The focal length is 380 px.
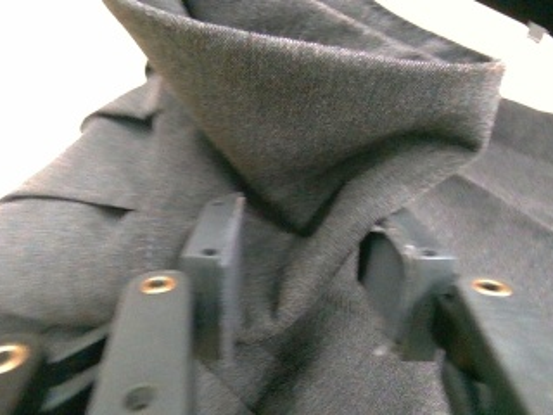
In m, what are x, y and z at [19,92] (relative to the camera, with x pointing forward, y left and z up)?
(0.199, 0.139, 0.062)

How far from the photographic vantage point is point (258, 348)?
124mm

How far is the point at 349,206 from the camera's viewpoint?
0.11m

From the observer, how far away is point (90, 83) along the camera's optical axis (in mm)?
214

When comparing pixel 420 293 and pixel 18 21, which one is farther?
pixel 18 21

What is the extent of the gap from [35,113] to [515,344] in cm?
22.4

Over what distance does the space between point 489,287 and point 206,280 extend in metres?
0.06

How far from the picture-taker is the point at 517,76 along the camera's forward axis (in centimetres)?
33.2

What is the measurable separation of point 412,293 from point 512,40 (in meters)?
0.41

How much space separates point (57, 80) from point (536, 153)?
280 millimetres

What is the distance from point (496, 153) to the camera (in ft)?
0.73

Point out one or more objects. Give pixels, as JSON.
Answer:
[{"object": "skirt", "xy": [320, 113]}]

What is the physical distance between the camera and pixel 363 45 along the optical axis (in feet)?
0.49

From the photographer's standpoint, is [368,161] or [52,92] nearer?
[368,161]

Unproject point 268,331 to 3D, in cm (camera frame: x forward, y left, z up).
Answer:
(11.6, 0.2, -3.8)

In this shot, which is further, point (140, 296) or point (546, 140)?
point (546, 140)

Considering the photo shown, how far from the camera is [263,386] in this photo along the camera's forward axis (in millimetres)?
117

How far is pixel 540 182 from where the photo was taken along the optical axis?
213 mm
